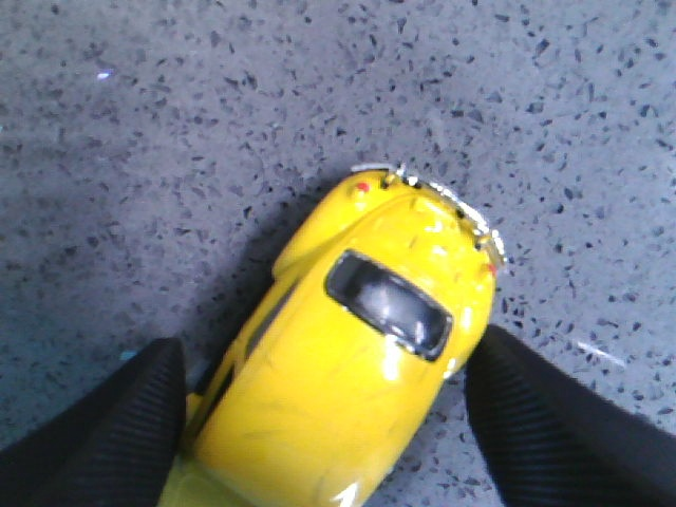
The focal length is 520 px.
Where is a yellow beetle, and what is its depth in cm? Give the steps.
Position in the image: (374, 311)
Opposite edges: (253, 314), (420, 421)
Size in the image = √((420 − 253)² + (421 − 314)²) = 198 px
Real size ≈ 4.0 cm
Distance = focal length × real size / size in the image = 520 × 4.0 / 198 = 10.5 cm
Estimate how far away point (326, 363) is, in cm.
9.5
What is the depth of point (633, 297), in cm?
12.6
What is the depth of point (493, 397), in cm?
9.8
